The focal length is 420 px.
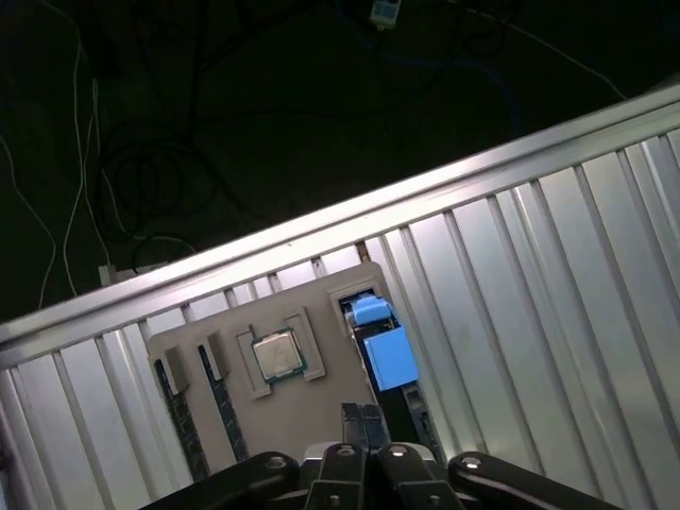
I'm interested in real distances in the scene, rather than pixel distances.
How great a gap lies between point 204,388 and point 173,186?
97.3 cm

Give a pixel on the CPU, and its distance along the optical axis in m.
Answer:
[277, 357], 0.340 m

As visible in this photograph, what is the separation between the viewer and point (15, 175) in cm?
121.7

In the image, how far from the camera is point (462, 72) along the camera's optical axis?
1.19 meters

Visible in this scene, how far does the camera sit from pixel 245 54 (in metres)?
1.19

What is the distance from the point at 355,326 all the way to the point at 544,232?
23.5 cm

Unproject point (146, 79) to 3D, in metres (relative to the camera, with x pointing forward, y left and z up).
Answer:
(1.198, 0.558, 0.522)

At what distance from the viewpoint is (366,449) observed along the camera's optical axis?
12.2cm

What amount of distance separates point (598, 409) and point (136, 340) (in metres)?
0.40

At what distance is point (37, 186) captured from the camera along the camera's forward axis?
1.21m

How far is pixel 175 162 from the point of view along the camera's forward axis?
1.20 metres

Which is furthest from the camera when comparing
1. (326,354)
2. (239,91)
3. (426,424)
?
(239,91)

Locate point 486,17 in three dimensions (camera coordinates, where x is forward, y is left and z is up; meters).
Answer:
(1.191, -0.418, 0.696)

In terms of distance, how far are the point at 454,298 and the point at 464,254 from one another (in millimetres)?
39

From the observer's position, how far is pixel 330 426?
13.77 inches

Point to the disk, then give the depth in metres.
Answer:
[387,358], 0.200 metres

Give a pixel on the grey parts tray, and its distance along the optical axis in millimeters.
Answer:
[308, 298], 352 millimeters

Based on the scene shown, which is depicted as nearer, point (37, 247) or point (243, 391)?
point (243, 391)

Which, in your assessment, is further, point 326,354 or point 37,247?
point 37,247

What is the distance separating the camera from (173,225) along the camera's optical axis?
3.913 ft
